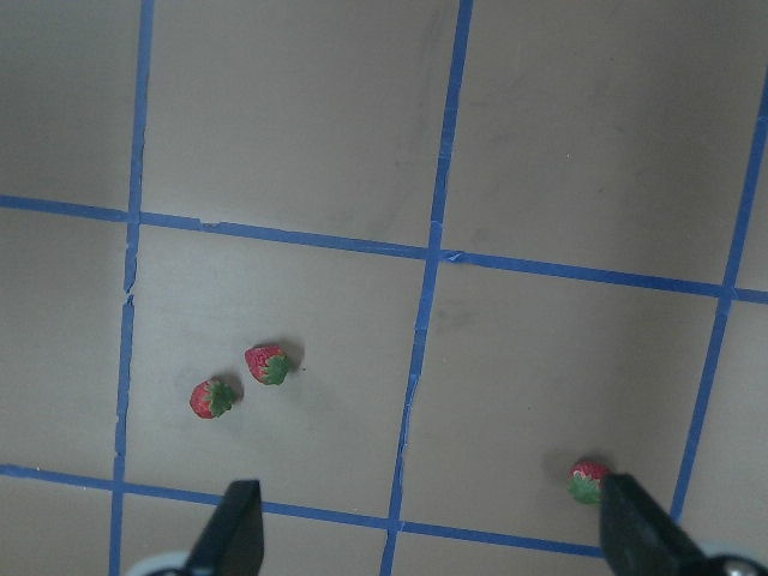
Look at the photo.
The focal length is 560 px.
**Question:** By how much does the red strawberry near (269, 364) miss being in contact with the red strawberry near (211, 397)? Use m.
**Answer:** 0.03

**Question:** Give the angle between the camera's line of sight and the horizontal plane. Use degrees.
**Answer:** 81

